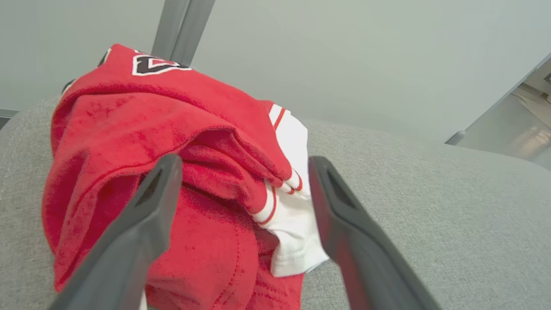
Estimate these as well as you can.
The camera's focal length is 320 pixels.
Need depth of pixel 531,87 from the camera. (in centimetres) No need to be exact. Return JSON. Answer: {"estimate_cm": 397}
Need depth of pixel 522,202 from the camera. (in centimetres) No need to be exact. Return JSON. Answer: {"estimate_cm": 52}
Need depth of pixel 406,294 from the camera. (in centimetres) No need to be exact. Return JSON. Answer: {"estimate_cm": 7}
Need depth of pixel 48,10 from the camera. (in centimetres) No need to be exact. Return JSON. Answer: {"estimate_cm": 43}
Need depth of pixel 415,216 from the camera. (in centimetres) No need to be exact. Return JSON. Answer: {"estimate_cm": 35}
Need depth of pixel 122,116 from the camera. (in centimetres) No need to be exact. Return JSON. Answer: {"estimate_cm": 15}
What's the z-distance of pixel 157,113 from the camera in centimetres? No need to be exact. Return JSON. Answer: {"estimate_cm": 15}
